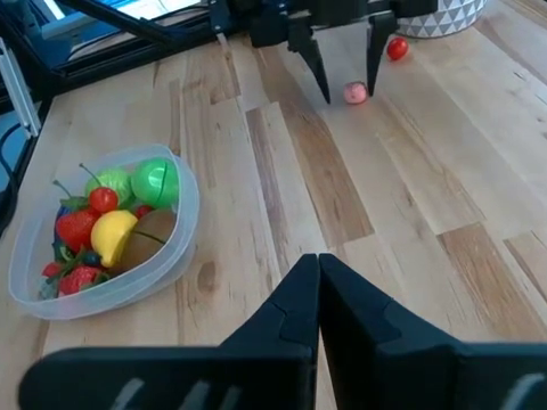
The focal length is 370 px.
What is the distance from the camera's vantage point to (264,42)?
396mm

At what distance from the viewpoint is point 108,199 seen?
0.350 metres

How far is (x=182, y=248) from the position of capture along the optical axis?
0.305 metres

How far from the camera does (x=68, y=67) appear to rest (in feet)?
2.180

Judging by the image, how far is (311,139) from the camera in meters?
0.414

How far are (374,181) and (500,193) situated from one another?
10.8cm

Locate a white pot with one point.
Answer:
[441, 14]

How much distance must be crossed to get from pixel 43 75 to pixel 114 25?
0.504ft

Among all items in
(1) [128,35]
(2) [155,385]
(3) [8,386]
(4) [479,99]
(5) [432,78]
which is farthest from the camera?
(1) [128,35]

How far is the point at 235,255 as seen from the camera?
1.117ft

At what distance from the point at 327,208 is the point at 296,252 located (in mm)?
53

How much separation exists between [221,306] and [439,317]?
0.170 meters

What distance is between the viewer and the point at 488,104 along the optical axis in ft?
1.248

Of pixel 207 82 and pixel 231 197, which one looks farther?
pixel 207 82

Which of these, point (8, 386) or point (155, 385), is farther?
point (8, 386)

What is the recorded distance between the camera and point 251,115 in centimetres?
47.1

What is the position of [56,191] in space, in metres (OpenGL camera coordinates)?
(-0.227, 0.014, -0.394)

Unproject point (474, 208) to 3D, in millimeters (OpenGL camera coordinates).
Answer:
(171, -3, -308)
